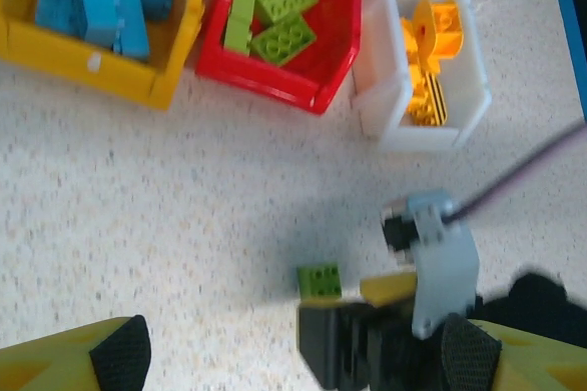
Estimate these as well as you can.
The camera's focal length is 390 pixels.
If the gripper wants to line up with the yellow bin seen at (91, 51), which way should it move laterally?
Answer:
left
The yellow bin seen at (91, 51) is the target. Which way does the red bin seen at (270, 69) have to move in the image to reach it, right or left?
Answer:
left
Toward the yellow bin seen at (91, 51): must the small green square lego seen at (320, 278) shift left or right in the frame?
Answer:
left
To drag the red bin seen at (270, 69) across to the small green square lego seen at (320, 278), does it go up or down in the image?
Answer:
down
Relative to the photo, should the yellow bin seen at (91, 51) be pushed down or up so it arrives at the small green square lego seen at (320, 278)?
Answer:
down
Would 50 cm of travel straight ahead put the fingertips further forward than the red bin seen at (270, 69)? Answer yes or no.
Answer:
yes
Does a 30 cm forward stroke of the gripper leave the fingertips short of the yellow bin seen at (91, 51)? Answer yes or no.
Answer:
no
